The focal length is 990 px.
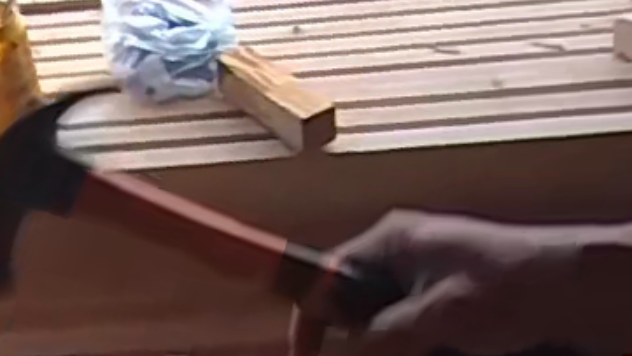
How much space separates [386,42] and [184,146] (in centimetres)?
32.7

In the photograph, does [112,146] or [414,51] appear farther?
[414,51]

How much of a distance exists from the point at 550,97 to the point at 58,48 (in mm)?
660

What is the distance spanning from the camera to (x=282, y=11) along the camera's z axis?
1.352 meters

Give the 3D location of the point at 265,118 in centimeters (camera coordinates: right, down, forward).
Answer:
(-5.9, -6.9, 114.5)

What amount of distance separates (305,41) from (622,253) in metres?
0.883

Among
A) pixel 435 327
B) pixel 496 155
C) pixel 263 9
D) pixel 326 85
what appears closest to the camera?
pixel 435 327

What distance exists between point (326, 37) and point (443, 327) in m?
0.897

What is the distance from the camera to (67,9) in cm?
138.0

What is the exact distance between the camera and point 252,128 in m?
1.148

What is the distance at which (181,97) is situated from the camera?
1.202m

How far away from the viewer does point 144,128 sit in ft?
3.851

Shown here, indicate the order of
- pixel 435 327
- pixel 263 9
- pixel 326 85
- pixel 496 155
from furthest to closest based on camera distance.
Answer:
1. pixel 263 9
2. pixel 326 85
3. pixel 496 155
4. pixel 435 327

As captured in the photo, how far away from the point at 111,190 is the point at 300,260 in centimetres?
9.9

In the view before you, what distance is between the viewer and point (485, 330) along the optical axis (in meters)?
0.465

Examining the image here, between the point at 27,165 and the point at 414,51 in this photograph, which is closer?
the point at 27,165

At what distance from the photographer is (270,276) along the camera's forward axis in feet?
1.619

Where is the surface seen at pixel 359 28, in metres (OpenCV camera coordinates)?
(0.058, -0.200, 1.333)

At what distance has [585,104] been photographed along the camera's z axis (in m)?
1.160

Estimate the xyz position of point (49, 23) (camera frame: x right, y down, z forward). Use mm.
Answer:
(-374, -217, 1366)

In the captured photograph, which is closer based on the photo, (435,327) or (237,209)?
(435,327)

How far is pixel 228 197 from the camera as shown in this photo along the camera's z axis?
1.177 m

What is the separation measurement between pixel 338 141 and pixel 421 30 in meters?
0.267
